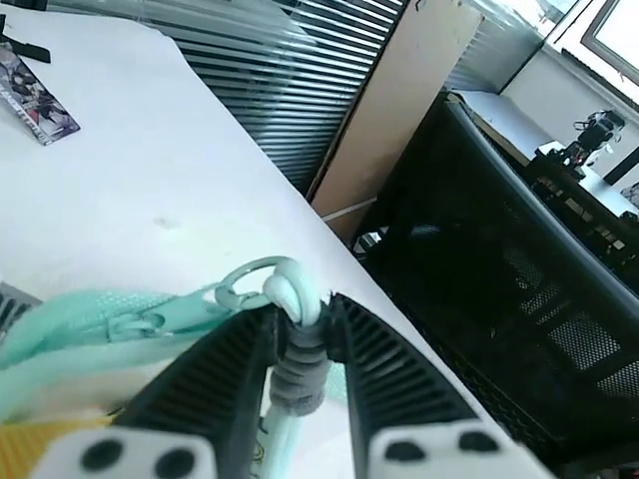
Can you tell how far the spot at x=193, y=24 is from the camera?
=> I'd say 31.3 inches.
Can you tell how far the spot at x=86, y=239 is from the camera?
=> I'd say 15.4 inches.
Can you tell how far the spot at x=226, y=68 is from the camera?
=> I'd say 35.8 inches.
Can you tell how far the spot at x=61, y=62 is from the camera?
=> I'd say 21.1 inches.
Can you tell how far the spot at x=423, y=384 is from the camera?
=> I'd say 3.8 inches.
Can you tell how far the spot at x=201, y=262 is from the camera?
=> I'd say 17.3 inches.
